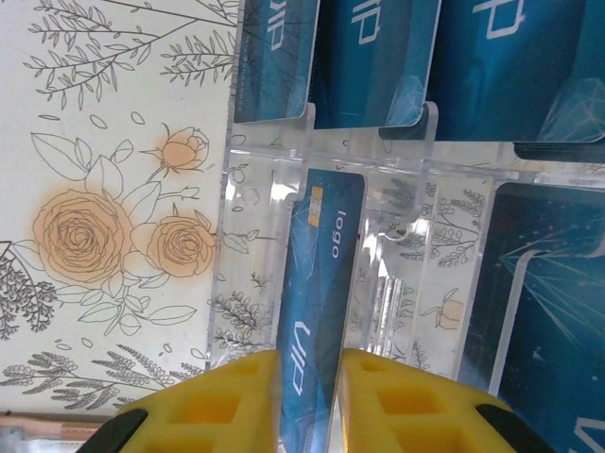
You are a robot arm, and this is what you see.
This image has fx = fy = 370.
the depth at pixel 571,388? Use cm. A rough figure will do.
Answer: 8 cm
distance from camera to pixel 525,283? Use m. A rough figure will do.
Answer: 0.08 m
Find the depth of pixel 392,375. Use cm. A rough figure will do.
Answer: 7 cm
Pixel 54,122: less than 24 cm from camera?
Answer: Yes
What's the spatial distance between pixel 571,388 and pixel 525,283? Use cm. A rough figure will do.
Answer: 2 cm
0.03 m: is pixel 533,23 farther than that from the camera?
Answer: Yes
